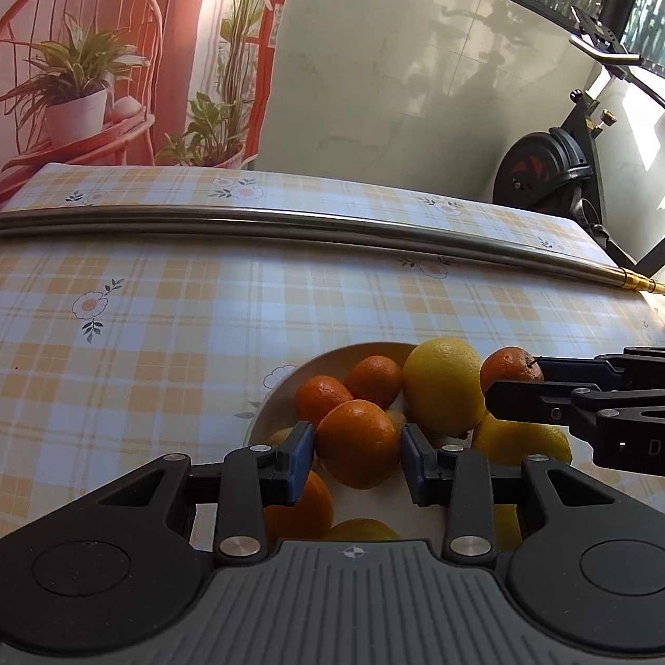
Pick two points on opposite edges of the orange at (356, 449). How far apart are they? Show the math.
Actual size ≈ 3.3 cm
Endpoints: (351, 488), (363, 400)
Size in pixels = √((363 − 351)² + (488 − 400)²) = 89 px
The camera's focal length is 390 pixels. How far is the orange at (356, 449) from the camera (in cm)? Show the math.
Depth = focal length × actual size ÷ size in pixels = 390 × 3.3 ÷ 89 = 14.5 cm
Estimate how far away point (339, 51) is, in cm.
108.6
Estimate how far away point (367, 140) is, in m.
1.369
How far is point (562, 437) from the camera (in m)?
0.206
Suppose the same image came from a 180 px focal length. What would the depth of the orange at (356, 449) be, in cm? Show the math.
Depth = focal length × actual size ÷ size in pixels = 180 × 3.3 ÷ 89 = 6.7 cm
